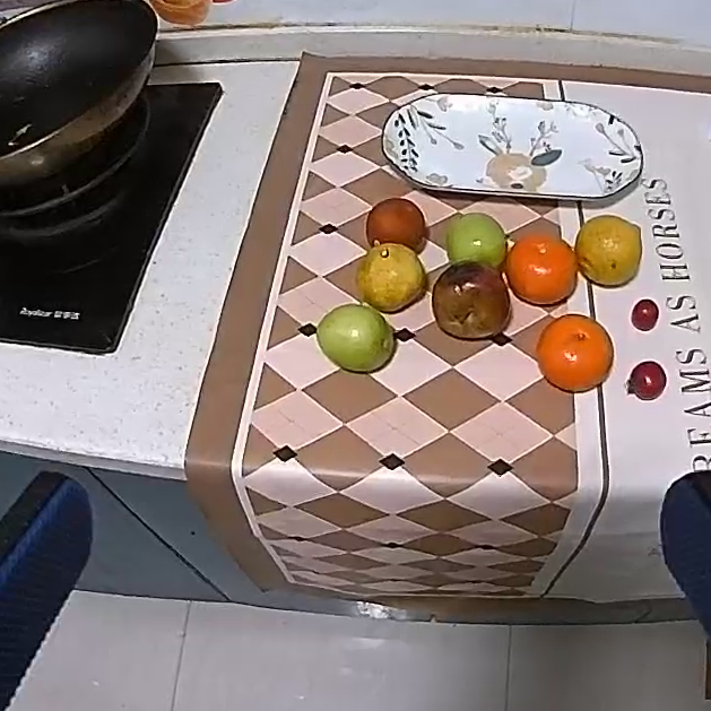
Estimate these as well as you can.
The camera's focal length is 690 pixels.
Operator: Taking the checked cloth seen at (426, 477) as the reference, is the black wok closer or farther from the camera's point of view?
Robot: farther
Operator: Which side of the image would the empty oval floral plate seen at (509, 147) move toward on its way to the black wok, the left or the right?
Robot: left
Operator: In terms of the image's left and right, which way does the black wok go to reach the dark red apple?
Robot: right
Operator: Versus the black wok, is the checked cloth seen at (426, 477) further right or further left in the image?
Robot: right
